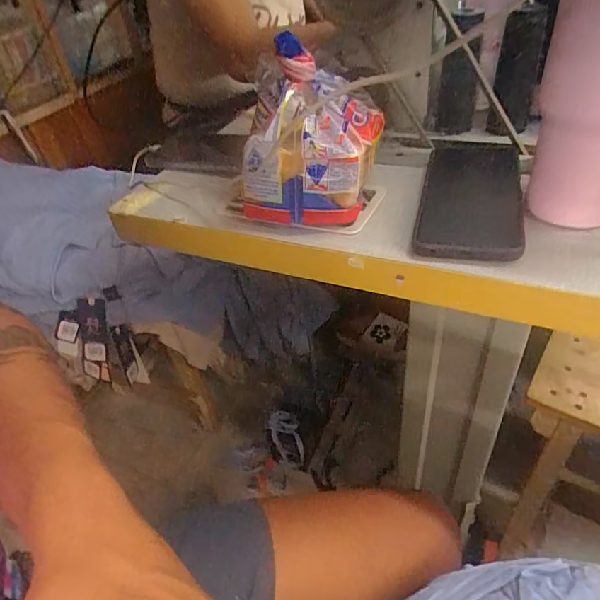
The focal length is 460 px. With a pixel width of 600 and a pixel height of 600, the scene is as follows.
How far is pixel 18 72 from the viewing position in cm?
87.1

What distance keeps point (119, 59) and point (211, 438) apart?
0.926m

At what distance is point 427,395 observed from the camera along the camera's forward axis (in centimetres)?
55.9

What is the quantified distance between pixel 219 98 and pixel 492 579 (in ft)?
2.619

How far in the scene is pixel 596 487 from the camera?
0.771 meters

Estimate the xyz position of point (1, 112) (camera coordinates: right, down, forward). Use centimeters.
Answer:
(-55.6, -35.0, 85.0)

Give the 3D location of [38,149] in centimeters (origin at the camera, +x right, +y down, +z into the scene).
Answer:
(-51.9, -29.8, 90.5)

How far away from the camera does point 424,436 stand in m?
0.586

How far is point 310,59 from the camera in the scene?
35.7 centimetres

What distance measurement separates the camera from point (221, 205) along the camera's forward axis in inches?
17.64

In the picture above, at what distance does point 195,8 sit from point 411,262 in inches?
25.15

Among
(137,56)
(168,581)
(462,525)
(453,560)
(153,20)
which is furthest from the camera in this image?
(137,56)

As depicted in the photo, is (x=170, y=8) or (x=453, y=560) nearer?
(x=453, y=560)

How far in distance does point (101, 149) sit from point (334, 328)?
65.6cm

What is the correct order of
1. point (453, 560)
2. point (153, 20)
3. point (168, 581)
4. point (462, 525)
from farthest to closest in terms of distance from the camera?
point (153, 20)
point (462, 525)
point (453, 560)
point (168, 581)

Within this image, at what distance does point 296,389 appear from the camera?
1.096 m

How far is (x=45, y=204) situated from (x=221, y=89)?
15.07 inches

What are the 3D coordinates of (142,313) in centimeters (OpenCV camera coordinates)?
(-25.9, 2.3, 74.9)

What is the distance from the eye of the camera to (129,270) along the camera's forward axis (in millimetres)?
754

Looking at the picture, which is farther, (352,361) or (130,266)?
(352,361)

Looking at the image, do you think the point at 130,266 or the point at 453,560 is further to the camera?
the point at 130,266

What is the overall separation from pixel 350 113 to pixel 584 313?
22.7 cm

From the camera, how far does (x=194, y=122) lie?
913 millimetres
